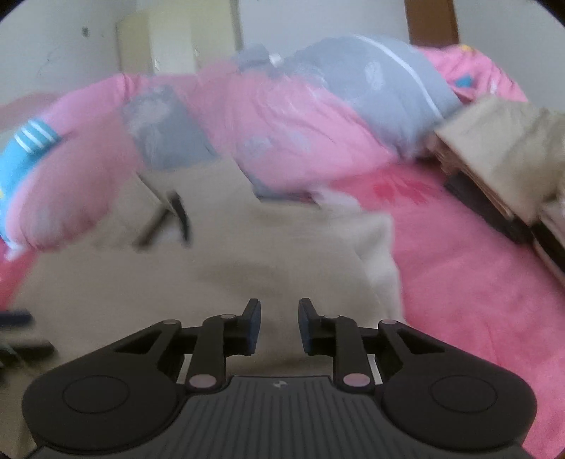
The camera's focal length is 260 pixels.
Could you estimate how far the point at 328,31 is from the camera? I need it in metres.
That's 1.799 m.
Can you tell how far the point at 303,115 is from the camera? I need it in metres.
0.358 m from the camera.
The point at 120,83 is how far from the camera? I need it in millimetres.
About 486 mm from the camera.
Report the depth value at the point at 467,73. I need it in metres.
About 0.370 m from the camera.
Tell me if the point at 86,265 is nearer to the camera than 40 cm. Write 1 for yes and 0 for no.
1
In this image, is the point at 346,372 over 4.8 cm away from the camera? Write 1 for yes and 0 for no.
1
